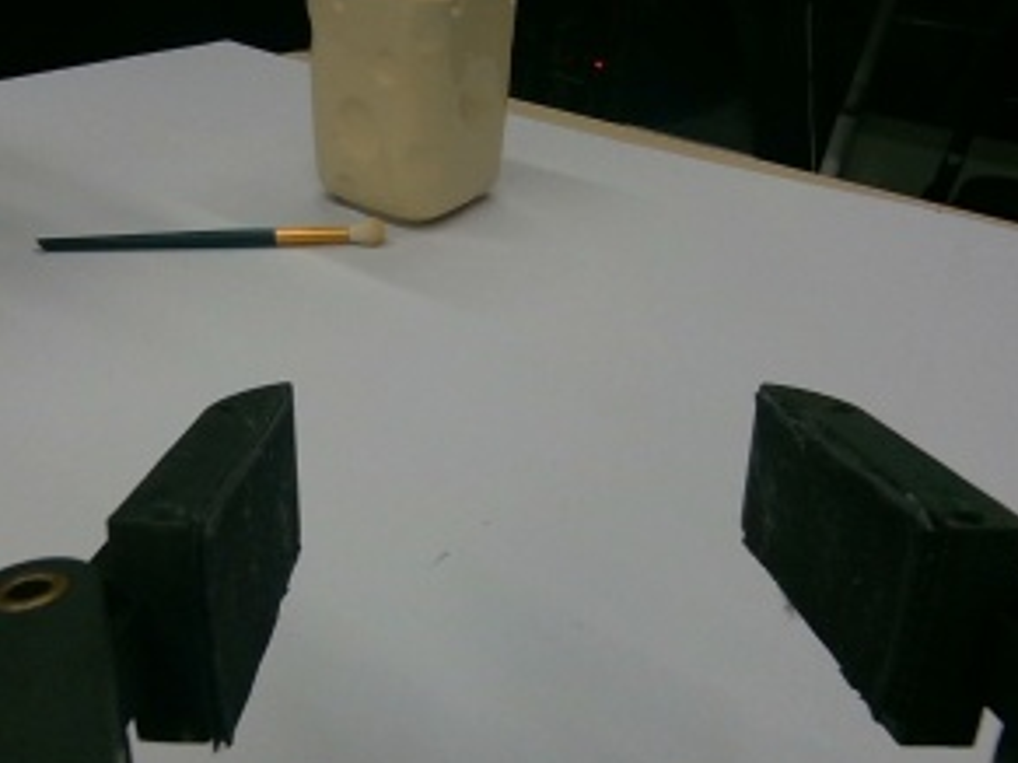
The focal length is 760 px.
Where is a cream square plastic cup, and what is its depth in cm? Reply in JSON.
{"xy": [414, 26], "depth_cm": 32.7}
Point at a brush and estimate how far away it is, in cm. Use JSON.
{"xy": [369, 232], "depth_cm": 36.9}
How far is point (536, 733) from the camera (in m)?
0.173
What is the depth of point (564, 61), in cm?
203.8
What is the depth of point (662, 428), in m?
0.266
